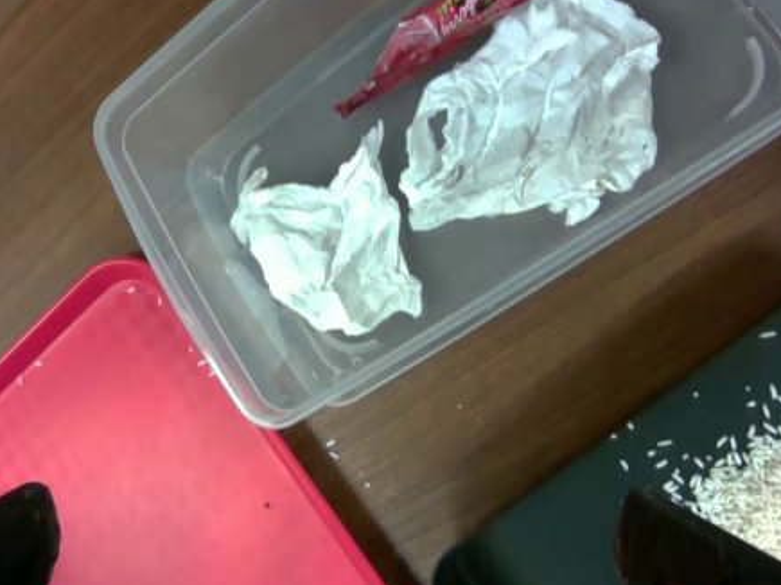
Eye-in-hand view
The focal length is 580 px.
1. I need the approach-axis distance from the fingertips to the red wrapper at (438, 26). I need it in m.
0.277 m
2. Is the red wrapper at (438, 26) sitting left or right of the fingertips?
right
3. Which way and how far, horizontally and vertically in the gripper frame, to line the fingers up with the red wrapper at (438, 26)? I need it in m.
0.054 m to the right and 0.075 m up
